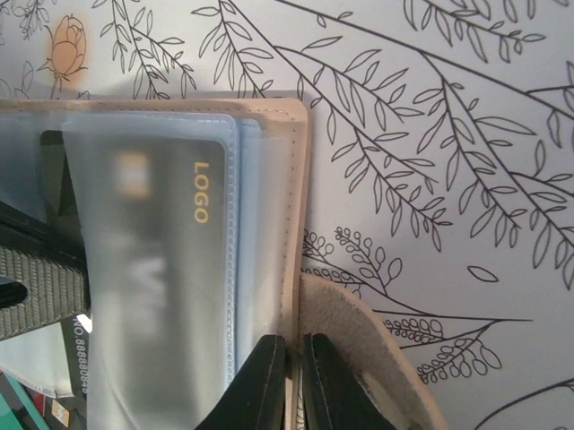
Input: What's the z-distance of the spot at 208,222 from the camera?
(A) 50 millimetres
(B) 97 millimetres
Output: (B)
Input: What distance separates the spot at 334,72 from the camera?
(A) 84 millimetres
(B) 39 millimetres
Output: (A)
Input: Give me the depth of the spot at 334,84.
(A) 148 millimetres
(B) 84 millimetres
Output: (B)
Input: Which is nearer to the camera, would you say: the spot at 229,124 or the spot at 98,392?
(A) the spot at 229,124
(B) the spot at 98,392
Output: (A)
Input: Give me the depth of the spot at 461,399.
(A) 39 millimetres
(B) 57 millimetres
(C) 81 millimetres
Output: (C)
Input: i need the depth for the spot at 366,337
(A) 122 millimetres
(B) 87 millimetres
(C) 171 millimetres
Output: (B)
